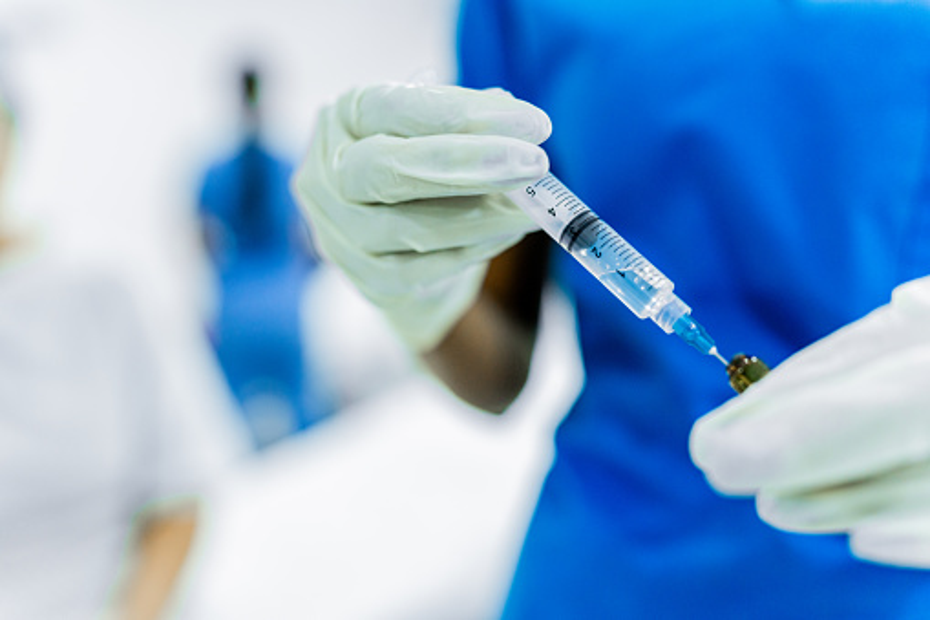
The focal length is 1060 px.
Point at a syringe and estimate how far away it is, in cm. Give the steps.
Pixel: (611, 260)
Edge pixels: (527, 185), (726, 363)
Apparent span = sqrt((726 - 527)**2 + (363 - 185)**2) = 267 px
Physical span ~ 9.0 cm
Distance from the camera = focal length * physical span / apparent span = 1060 * 9.0 / 267 = 35.7 cm
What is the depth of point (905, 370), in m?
0.308
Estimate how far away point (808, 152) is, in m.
0.358
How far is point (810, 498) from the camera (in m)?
0.318
